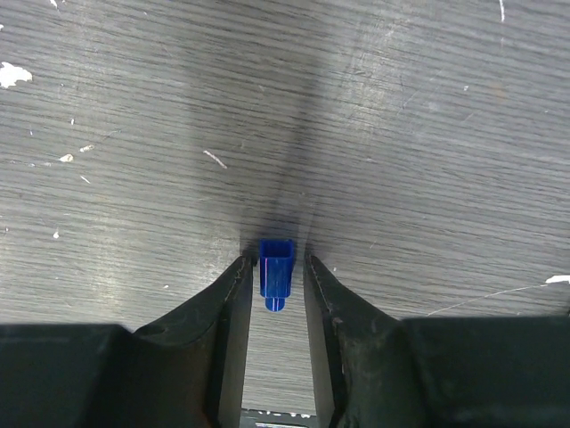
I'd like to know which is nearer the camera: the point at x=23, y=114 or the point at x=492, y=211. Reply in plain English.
Comparing how far the point at x=23, y=114 and the point at x=492, y=211 are from the camera, the nearer is the point at x=23, y=114.
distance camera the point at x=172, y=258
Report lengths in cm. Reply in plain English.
The point at x=172, y=258 appears at a camera distance of 14.9 centimeters.
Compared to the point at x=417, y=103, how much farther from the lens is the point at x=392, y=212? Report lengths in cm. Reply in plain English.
The difference in camera distance, the point at x=392, y=212 minus the point at x=417, y=103, is 2.5 centimeters.
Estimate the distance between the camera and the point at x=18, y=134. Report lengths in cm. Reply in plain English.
Relative to the camera, the point at x=18, y=134 sits at a depth of 11.6 centimeters.
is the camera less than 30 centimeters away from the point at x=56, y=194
Yep.
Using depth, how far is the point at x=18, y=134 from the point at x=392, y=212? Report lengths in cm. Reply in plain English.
The real-world distance between the point at x=18, y=134 and the point at x=392, y=212 is approximately 13.5 centimeters.
